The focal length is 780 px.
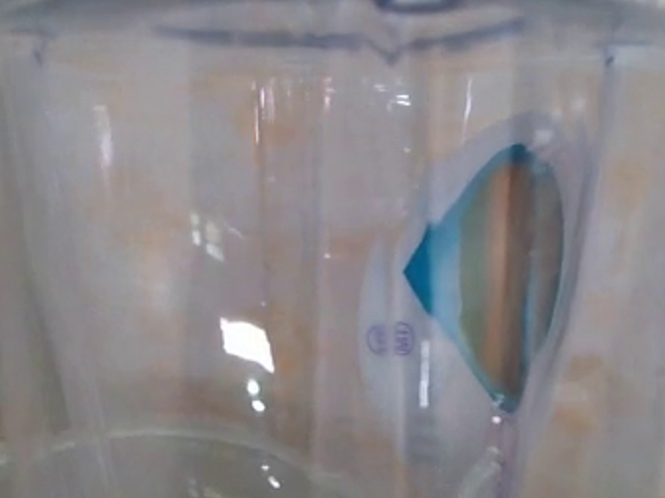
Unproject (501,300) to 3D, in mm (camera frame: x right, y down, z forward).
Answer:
(36, 11, 169)

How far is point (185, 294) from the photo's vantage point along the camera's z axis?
160 mm

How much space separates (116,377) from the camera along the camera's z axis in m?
0.160

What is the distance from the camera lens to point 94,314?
0.162 m

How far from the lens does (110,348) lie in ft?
0.529

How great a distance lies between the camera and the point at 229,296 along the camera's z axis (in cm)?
16.0

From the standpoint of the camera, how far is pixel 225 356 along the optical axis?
0.528ft

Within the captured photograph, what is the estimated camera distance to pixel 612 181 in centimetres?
19.3

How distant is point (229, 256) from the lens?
15.8 cm

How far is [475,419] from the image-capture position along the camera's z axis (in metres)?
0.175
